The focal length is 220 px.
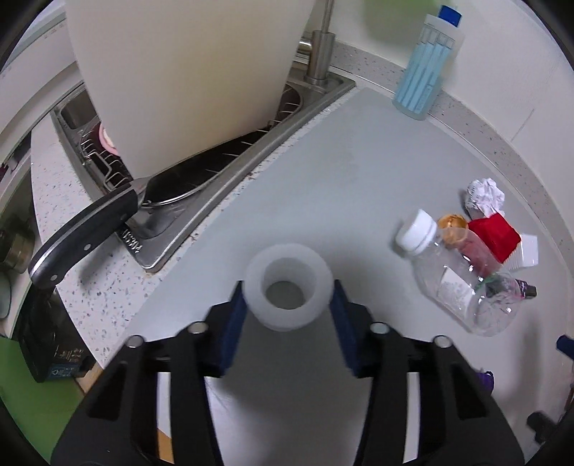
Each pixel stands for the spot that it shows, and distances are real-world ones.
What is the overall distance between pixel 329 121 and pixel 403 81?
0.16 m

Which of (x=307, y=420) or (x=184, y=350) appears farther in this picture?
(x=307, y=420)

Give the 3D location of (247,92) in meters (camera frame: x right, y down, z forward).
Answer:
(-0.040, -0.144, 0.192)

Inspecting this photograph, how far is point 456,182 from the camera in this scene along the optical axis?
0.727ft

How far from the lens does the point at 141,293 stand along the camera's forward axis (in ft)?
0.44

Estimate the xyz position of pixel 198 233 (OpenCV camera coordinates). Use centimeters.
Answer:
(-6.8, 0.1, 16.0)

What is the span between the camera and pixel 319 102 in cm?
25.1

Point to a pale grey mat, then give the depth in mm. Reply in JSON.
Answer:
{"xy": [358, 168], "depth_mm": 207}

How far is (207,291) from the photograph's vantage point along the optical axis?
5.58 inches

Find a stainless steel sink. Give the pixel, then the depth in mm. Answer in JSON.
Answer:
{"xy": [201, 201], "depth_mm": 167}

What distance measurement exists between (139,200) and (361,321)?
176mm

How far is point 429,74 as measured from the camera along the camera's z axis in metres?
0.20

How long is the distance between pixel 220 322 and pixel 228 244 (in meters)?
0.08

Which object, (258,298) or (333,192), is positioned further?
(333,192)

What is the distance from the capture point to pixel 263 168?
195 millimetres

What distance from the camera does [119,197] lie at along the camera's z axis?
13.2 centimetres

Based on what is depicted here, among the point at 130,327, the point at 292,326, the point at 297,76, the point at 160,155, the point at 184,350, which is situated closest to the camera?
the point at 184,350

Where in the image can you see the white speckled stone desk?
(85, 200)

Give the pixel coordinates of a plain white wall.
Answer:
(521, 72)

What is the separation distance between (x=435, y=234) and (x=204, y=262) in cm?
16.6

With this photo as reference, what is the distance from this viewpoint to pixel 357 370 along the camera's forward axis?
63mm

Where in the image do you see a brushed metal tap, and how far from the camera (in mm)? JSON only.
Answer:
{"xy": [320, 54], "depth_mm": 247}
